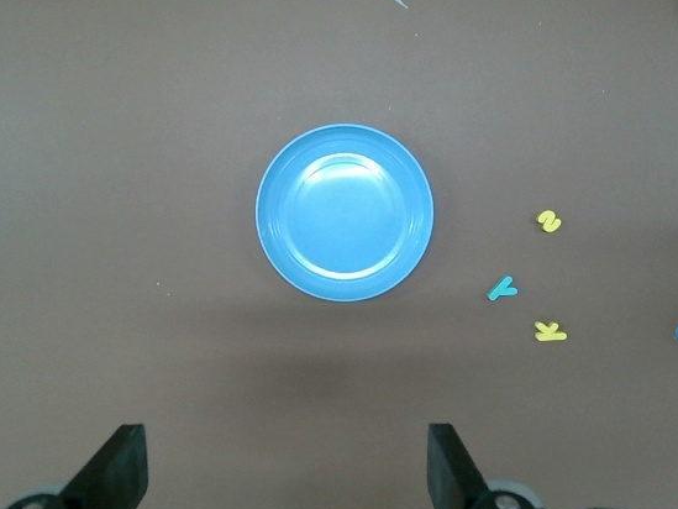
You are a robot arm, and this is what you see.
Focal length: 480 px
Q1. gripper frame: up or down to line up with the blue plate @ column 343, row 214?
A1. up

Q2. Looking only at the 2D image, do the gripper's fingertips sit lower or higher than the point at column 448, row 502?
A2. higher

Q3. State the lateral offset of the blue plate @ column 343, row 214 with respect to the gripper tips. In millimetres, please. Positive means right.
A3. 38

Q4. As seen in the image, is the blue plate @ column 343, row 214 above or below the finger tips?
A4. above

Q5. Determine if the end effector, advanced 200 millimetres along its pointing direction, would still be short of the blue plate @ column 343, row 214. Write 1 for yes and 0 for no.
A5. 1

